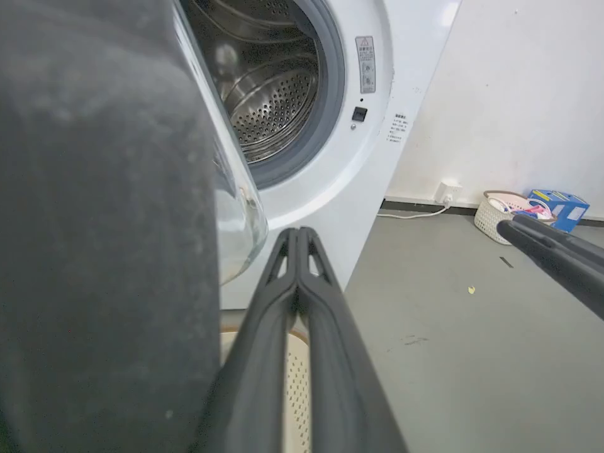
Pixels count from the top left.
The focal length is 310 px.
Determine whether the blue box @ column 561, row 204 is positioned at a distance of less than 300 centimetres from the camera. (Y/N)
Y.
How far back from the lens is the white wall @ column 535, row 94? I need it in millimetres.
About 1108 millimetres.
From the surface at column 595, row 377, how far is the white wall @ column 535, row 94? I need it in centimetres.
About 96.5 centimetres.
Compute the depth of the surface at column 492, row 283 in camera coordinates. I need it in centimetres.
About 102.3 centimetres.
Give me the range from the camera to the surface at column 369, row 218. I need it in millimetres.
About 604 millimetres.
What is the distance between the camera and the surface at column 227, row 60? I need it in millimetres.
About 735 millimetres.
